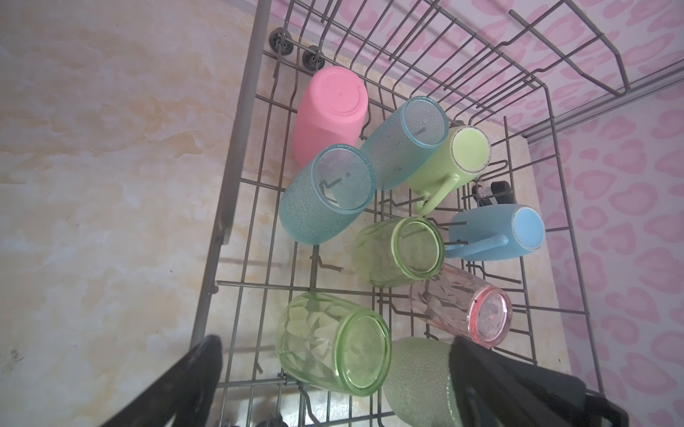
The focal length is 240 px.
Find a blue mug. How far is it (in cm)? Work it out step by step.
Pixel: (504, 232)
Edges: (493, 205), (495, 260)
Span in pixels = √((495 − 493)² + (260 − 205)²) = 55 px
True span ≈ 7.5 cm
Distance = focal length × true span ÷ span in pixels = 240 × 7.5 ÷ 55 = 32.7 cm
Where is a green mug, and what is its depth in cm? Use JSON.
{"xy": [459, 161], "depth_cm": 29.3}
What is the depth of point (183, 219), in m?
0.272
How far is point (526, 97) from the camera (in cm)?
59.7
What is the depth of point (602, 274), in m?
0.584
